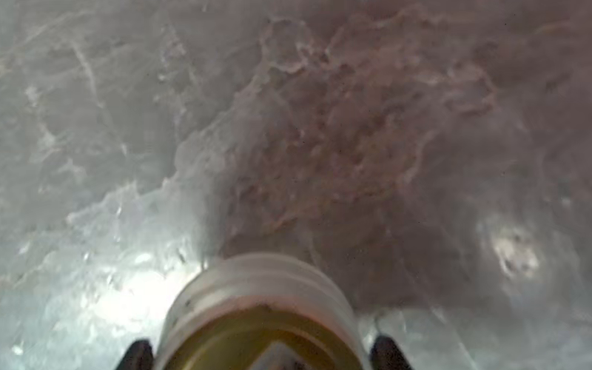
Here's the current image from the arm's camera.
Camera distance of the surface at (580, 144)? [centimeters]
About 10.2 centimeters
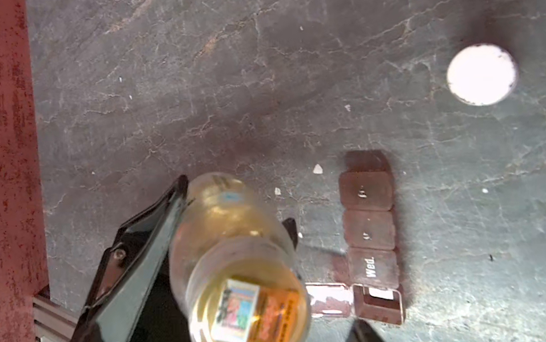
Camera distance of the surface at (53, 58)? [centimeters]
About 55.4 centimeters
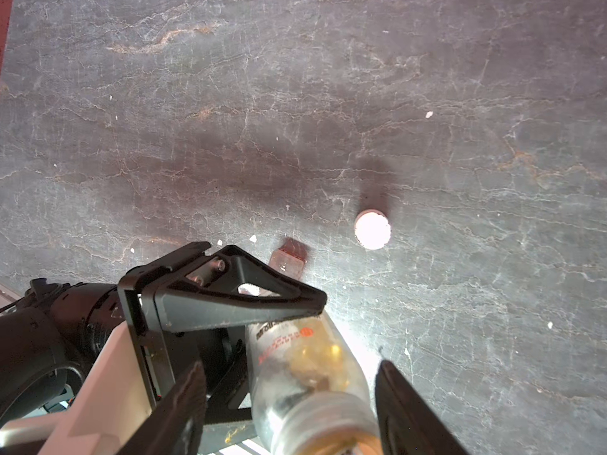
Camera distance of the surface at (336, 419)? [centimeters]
About 9.2 centimeters
